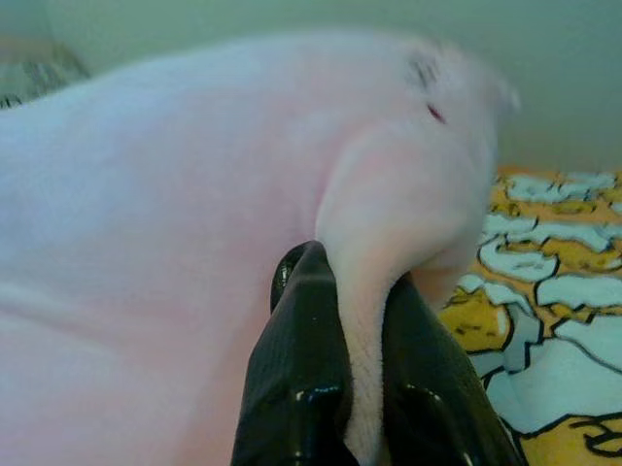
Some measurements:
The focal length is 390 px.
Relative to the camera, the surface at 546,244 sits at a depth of 24.0 in.
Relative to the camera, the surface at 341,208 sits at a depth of 3.5 in.
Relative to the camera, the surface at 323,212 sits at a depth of 3.7 in.
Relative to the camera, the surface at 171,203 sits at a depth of 4.8 in.
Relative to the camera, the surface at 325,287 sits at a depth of 2.6 in.
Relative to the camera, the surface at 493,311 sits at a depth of 18.0 in.
